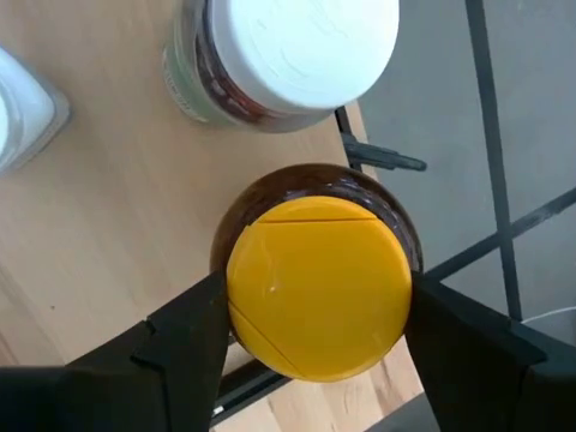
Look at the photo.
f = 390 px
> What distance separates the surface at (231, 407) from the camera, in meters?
The depth is 0.29 m.
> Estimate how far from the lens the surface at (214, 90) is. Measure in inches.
The depth is 5 in.
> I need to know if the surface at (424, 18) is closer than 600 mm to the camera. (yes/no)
no
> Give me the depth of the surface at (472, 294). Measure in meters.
I'd estimate 1.66 m.
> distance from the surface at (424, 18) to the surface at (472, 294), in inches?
About 44 in, straight-line.
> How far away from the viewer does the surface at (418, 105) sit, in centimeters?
Depth: 134 cm.
